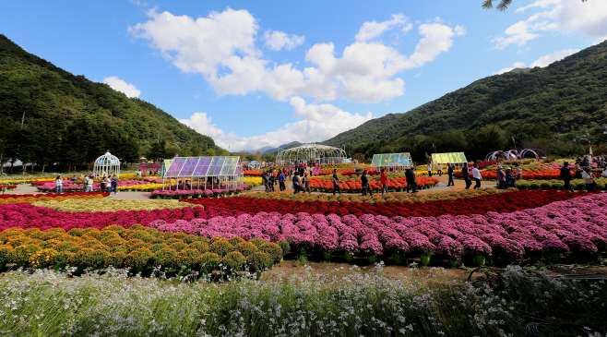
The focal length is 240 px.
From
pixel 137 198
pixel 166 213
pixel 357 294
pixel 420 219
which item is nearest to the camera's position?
pixel 357 294

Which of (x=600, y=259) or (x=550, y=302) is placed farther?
(x=600, y=259)

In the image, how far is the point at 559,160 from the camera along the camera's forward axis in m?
32.7

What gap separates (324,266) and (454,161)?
1438 inches

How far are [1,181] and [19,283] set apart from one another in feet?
126

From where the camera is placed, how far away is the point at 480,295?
343 cm

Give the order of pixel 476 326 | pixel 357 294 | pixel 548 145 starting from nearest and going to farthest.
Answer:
pixel 476 326 → pixel 357 294 → pixel 548 145

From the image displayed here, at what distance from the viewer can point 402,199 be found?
37.6 ft

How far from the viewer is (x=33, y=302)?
306 centimetres

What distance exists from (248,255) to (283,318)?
2358 mm

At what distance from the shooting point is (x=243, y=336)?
2.63 meters

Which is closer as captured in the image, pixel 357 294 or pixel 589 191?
pixel 357 294

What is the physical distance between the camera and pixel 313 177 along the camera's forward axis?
88.1 feet

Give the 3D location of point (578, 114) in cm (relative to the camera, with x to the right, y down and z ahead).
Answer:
(6539, -1271, 5784)

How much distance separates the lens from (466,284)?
3.54 meters

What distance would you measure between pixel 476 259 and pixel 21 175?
56.8m

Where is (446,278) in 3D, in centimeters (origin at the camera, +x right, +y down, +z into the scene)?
(256, 196, 434)

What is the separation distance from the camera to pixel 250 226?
763 cm

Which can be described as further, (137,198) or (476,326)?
(137,198)

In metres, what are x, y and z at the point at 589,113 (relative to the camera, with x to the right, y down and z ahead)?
(70.25, -13.62, 59.94)

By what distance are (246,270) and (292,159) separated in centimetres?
4558

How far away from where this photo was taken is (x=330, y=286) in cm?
398

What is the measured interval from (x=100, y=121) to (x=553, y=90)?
454 feet
